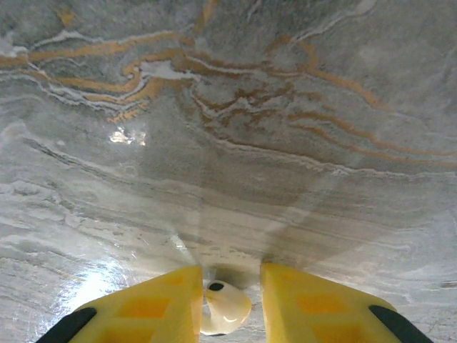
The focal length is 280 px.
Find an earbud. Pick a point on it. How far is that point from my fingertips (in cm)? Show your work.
Where the fingertips would meet: at (232, 277), depth ≈ 9.4 cm
Earbud: at (229, 304), depth ≈ 8.8 cm
Ahead = object depth - fingertip depth = 8.8 - 9.4 = -0.6 cm
Right of the fingertips ≈ -0.1 cm
Down from the fingertips ≈ 0.7 cm
Straight-line distance = √(ahead² + right² + down²) = √((-0.6)² + (-0.1)² + 0.7²) = 0.9 cm
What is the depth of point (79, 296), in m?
0.109
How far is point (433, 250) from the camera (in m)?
0.082
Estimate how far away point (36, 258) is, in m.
0.095
